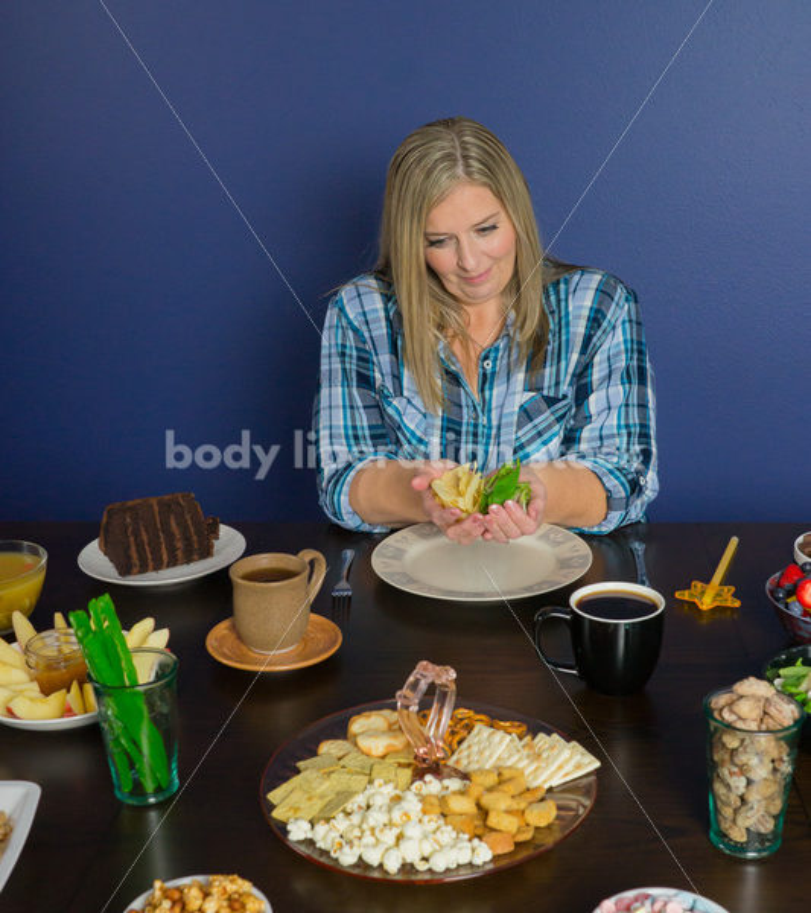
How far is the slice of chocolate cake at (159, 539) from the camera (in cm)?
156.2
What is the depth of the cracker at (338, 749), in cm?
106.2
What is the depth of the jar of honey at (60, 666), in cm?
118.7
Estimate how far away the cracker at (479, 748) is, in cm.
104.7
